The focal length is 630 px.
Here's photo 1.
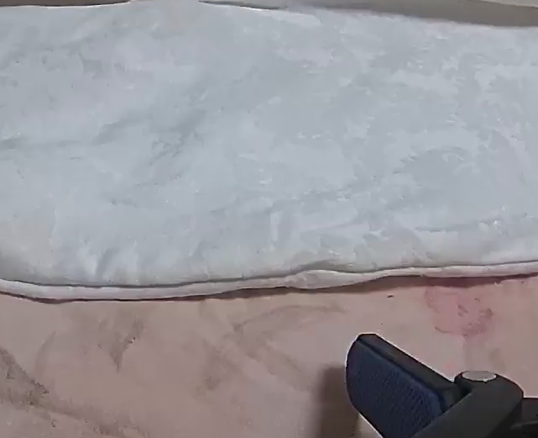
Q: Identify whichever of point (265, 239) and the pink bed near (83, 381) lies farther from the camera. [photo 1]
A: point (265, 239)
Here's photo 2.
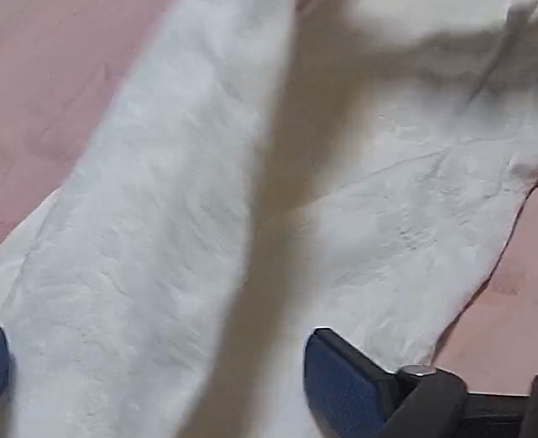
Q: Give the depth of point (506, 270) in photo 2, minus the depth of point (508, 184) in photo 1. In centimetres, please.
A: -5.8
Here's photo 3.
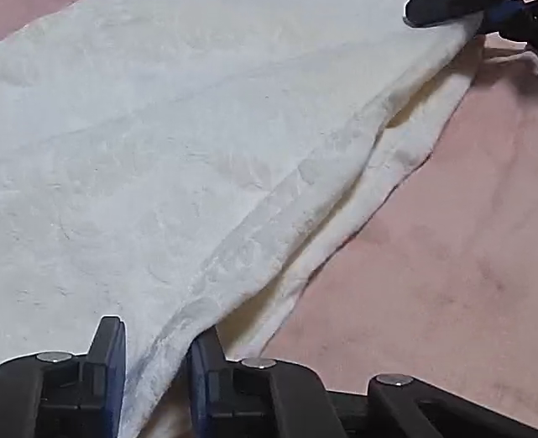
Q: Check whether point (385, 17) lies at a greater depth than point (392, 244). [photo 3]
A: Yes.
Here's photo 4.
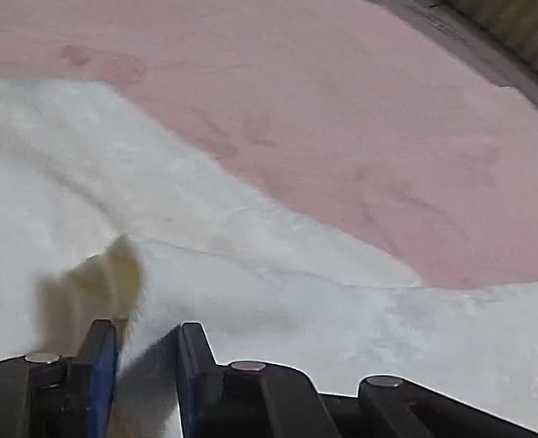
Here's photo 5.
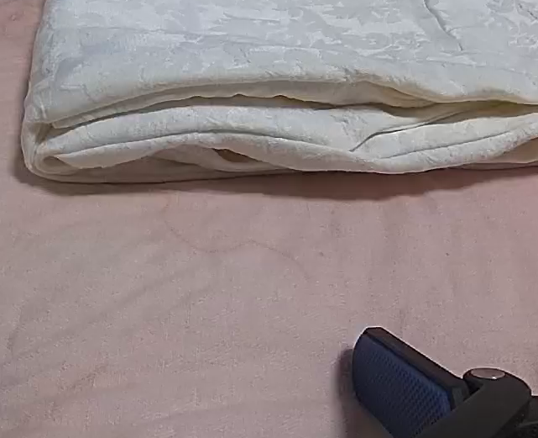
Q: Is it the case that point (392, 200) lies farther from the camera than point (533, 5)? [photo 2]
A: No.
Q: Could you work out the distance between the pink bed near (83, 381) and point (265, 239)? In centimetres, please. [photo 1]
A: 7.0
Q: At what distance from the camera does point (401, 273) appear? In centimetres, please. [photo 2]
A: 17.8
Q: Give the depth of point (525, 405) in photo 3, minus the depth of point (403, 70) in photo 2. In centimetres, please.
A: -10.9
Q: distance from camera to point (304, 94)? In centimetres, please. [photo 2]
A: 26.5
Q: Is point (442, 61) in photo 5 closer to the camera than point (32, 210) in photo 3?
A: No.
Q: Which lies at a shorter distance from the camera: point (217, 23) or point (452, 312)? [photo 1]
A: point (452, 312)
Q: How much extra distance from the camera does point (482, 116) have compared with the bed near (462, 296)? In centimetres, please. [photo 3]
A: 7.6
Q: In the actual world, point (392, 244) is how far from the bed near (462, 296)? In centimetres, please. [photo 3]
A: 2.9
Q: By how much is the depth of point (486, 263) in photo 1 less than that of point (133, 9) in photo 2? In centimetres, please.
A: 24.6
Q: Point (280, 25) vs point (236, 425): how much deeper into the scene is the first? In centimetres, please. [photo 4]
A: 38.8
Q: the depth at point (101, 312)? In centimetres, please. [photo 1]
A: 18.1
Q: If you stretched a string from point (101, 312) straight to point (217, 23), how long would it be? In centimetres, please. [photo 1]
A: 17.2
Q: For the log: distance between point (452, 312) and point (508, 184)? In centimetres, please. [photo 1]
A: 6.7
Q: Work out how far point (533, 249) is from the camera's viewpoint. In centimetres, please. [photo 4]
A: 49.8
